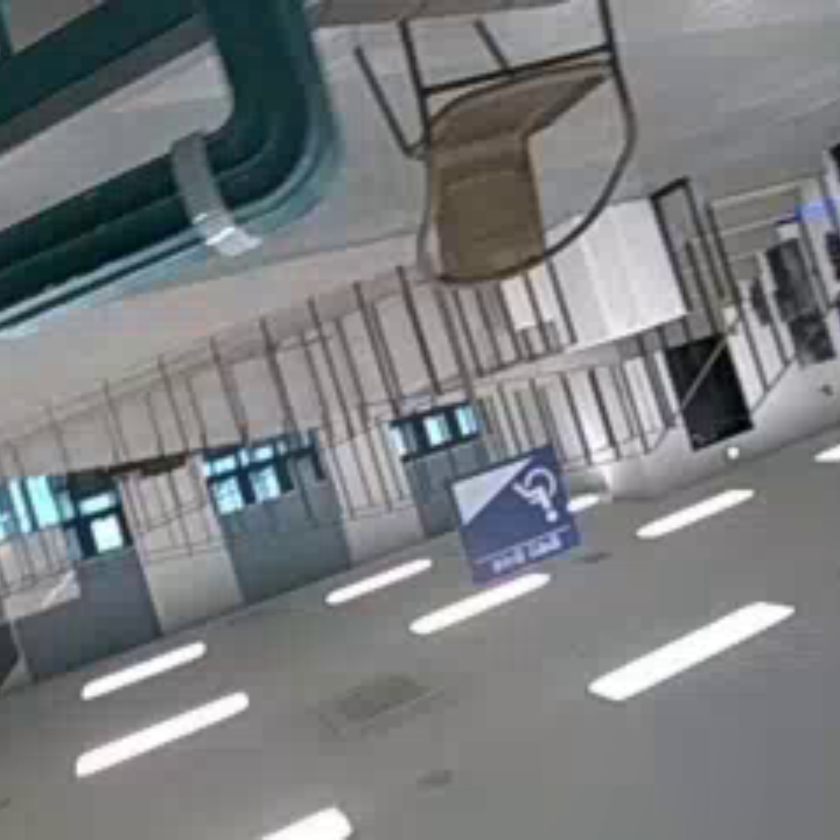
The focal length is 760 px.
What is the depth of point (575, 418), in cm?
659.6
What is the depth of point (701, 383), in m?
6.17
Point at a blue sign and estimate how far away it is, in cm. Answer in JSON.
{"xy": [519, 530], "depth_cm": 379.6}
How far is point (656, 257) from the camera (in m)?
5.09
